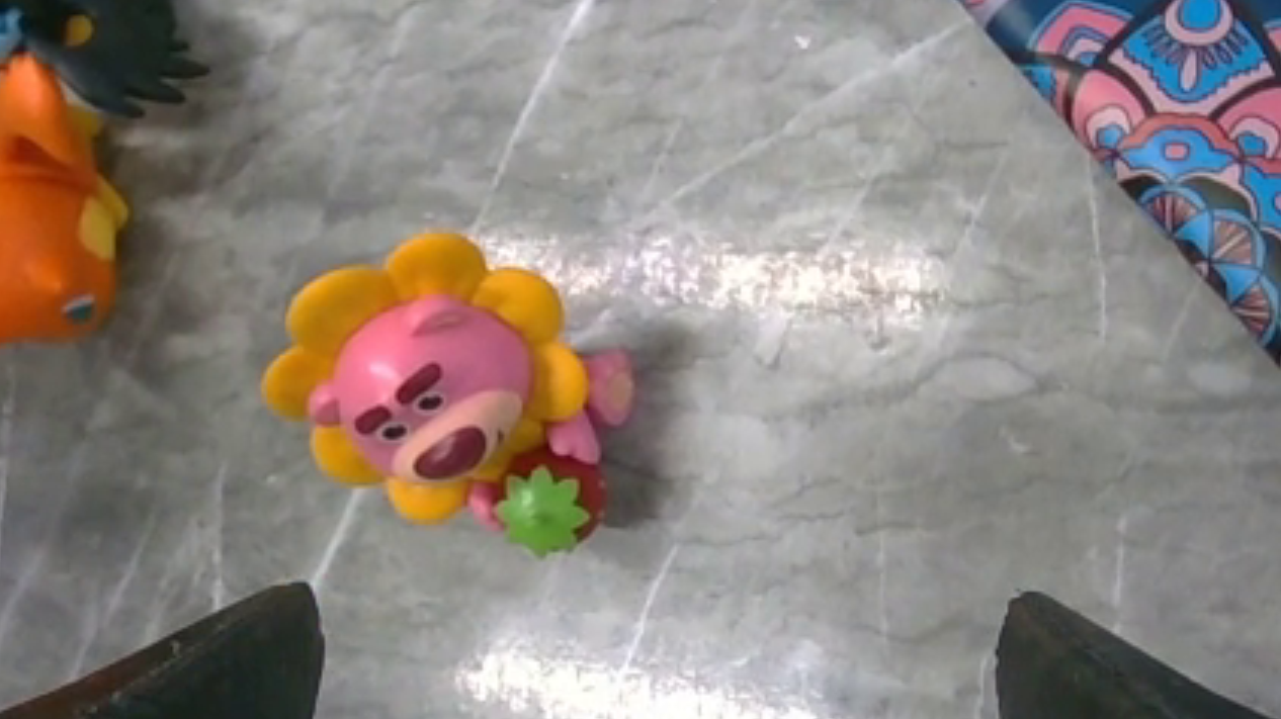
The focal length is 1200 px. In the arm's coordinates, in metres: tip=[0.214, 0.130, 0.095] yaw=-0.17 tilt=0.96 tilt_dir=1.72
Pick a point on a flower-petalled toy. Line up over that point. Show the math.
Flower-petalled toy: at (441, 401)
Where the gripper would land: (853, 574)
Gap right in the image ≈ -0.059 m
Gap up in the image ≈ 0.031 m
Image right, in the arm's axes = (cos(yaw), sin(yaw)) = (cos(-0.17), sin(-0.17)) = (0.986, -0.169)
Image up, in the arm's axes = (-sin(yaw), cos(yaw)) = (0.169, 0.986)
Move = gap right × image right + gap up × image up = -0.059 × (0.986, -0.169) + 0.031 × (0.169, 0.986) = (-0.053, 0.041) m
Goal = tip + move = (0.214, 0.130) + (-0.053, 0.041) = (0.161, 0.171) m
Length of the move = √((-0.053)² + 0.041²) = 0.067 m
Lined up before the move (within 0.02 m)? 0.067 ≥ 0.02, so no
